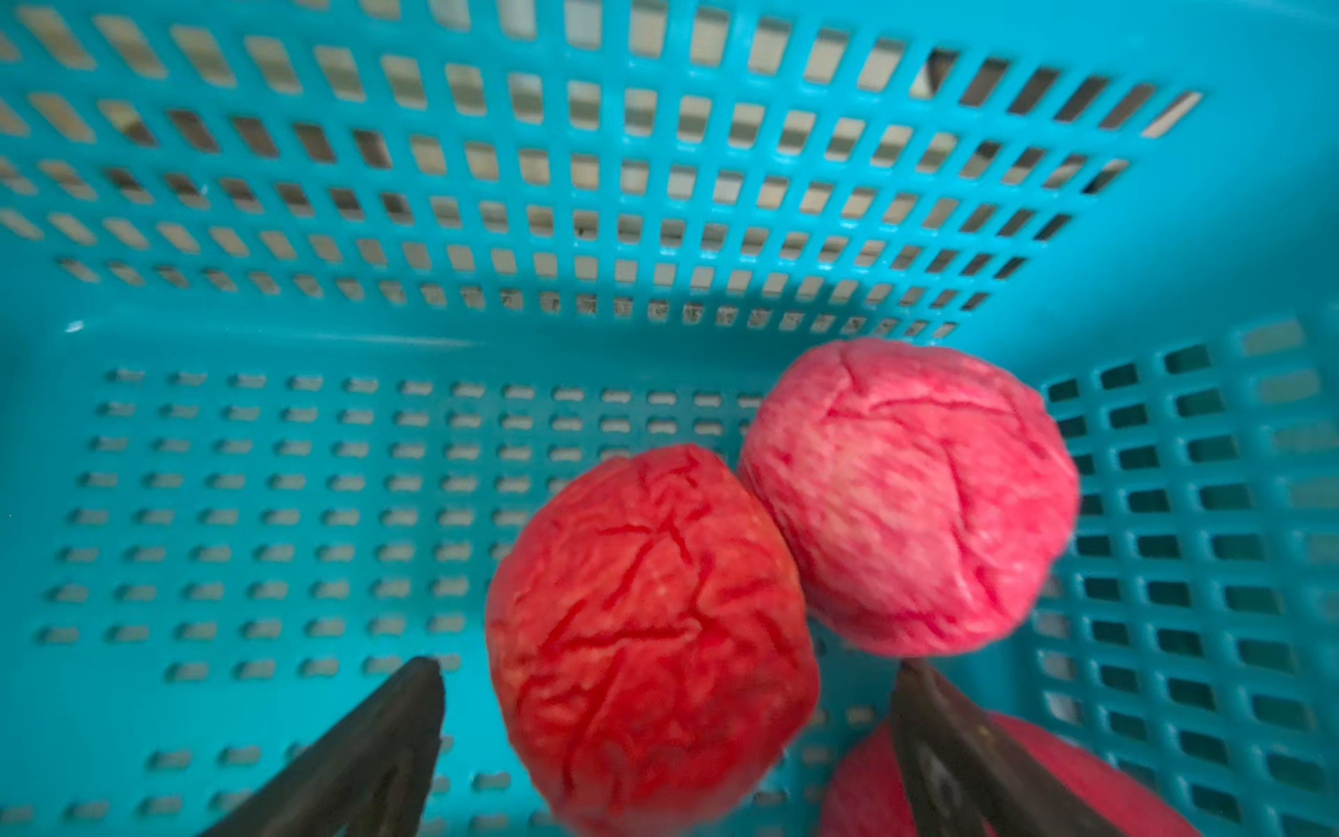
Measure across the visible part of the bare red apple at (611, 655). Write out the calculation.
Physical span ~ 5.7 cm
Edges: (494, 690), (803, 598)
Span in pixels = sqrt((803 - 494)**2 + (690 - 598)**2) = 322 px
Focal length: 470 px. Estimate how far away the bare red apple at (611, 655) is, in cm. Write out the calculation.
Distance from the camera = focal length * physical span / span in pixels = 470 * 5.7 / 322 = 8.3 cm
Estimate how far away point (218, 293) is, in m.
0.13
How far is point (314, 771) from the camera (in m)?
0.07
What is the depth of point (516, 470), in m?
0.14
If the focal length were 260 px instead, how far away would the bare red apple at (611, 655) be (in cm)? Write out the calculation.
Distance from the camera = focal length * physical span / span in pixels = 260 * 5.7 / 322 = 4.6 cm
